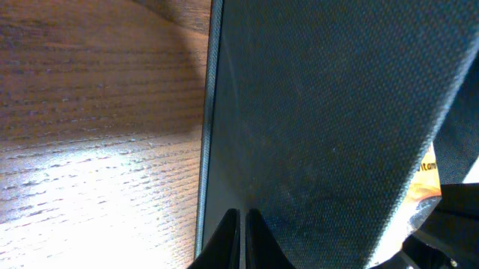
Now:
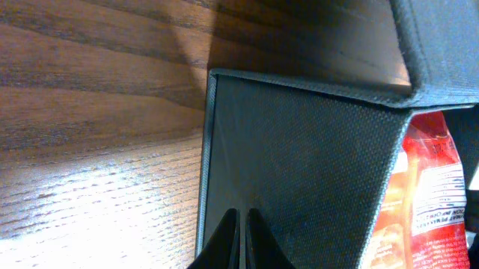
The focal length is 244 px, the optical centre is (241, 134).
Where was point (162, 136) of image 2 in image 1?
[144, 58]
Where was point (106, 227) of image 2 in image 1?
[78, 166]
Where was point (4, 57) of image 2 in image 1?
out of view
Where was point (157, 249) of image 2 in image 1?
[142, 197]
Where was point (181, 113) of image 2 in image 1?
[168, 31]
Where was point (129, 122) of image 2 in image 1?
[99, 32]
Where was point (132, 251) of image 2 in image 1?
[113, 197]
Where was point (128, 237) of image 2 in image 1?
[106, 180]
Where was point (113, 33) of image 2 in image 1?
out of view
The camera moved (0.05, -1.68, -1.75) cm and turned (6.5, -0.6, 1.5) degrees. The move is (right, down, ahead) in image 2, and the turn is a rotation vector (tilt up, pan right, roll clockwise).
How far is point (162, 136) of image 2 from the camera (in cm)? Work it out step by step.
In image 1: (144, 58)
Lens distortion: small
Without the rotation = (144, 58) rotated by (-6.5, 0.6, -1.5) degrees = (148, 90)
Disparity in y = 90 - 136 = -46 px
Pixels from centre = 90 - 134 = -44 px
Depth = (focal length * move down - pixels from centre * move ahead) / disparity = (244 * (-1.68) - (-44) * (-1.75)) / (-46) = (-409.92 - 77) / (-46) = -486.92 / (-46) = 10.6 cm
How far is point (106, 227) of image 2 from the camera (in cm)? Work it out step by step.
In image 1: (78, 166)
Lens distortion: small
Without the rotation = (78, 166) rotated by (-6.5, 0.6, -1.5) degrees = (79, 199)
Disparity in y = 199 - 227 = -28 px
Pixels from centre = 199 - 134 = 65 px
Depth = (focal length * move down - pixels from centre * move ahead) / disparity = (244 * (-1.68) - 65 * (-1.75)) / (-28) = (-409.92 - (-113.75)) / (-28) = -296.17 / (-28) = 10.6 cm
